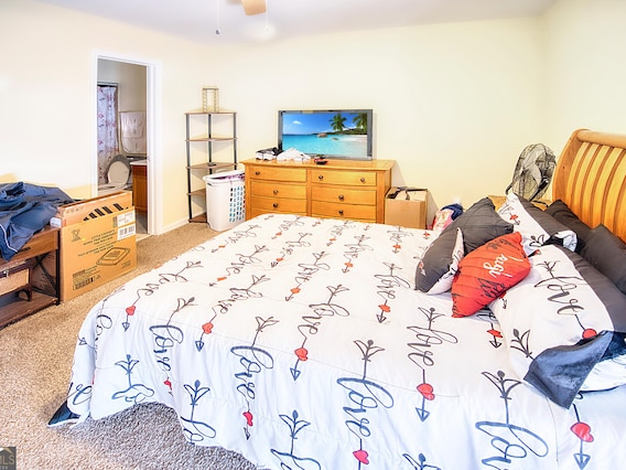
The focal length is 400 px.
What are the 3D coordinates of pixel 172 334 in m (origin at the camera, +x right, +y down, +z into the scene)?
(-0.54, 0.38, 1.51)

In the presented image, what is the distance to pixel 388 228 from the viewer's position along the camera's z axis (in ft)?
9.11

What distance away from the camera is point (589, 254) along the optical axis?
1.58m

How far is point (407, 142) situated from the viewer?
453cm

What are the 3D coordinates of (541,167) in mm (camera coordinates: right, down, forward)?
(1601, -475, 2877)

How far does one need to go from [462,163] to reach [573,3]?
1683mm

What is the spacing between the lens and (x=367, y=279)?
6.25ft

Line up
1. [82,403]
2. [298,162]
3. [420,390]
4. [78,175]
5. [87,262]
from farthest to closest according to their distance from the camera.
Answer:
[298,162], [78,175], [87,262], [82,403], [420,390]

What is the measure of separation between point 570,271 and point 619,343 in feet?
1.18

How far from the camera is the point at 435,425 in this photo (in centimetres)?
116

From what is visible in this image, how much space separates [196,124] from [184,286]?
3.84 meters

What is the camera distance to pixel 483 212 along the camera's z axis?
2.05m

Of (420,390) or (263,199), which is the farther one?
(263,199)

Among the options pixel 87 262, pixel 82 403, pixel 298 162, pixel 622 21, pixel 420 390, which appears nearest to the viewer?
pixel 420 390

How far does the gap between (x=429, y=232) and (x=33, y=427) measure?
7.93 ft

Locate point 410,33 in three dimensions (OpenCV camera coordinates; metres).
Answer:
(1.03, -2.12, 4.28)

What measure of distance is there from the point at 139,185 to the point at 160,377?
4281 mm

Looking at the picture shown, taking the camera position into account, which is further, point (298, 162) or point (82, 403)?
point (298, 162)

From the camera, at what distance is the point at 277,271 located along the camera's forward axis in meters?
2.00

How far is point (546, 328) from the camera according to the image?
4.01 ft

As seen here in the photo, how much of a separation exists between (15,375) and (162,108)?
3.28 metres

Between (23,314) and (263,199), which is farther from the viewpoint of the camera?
(263,199)

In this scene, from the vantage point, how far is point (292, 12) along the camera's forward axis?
3.62 meters
